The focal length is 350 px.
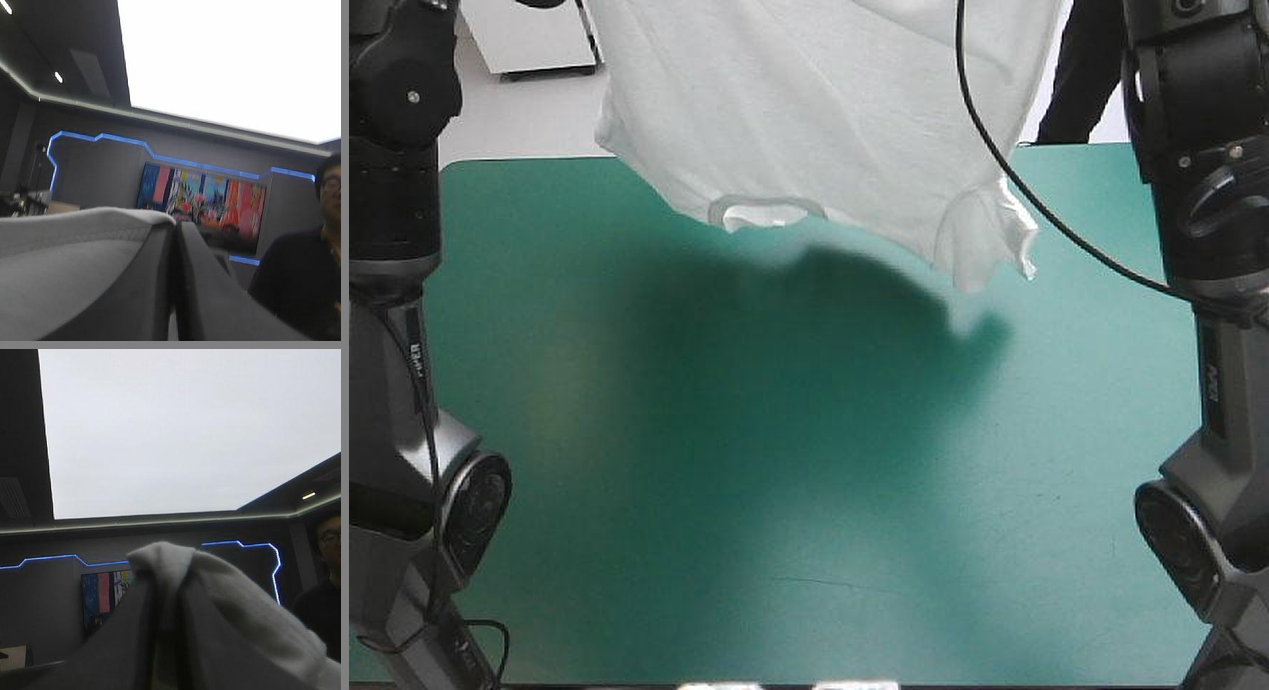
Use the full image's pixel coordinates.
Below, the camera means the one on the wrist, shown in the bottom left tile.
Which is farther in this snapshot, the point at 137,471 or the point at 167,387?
the point at 137,471

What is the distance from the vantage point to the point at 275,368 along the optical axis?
5.931 feet

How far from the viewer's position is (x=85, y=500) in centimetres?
349.4

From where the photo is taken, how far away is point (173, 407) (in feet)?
6.844

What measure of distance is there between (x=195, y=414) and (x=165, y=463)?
715mm

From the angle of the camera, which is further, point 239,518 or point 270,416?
point 239,518

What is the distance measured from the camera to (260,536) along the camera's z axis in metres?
5.517

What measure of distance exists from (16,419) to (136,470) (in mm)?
1045

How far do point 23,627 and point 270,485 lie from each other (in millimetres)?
3040

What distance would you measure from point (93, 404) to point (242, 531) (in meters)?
3.929

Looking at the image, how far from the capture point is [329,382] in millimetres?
1936

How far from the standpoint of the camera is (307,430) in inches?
97.05

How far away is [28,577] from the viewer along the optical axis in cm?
425.3

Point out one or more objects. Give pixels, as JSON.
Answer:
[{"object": "T-shirt", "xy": [238, 612]}]

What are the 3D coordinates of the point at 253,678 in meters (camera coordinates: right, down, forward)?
(0.014, 0.027, 0.062)

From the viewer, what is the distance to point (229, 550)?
530.1 centimetres

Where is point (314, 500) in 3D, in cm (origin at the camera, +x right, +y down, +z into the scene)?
(202.1, -27.9, 500.1)

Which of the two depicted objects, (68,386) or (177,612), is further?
(68,386)
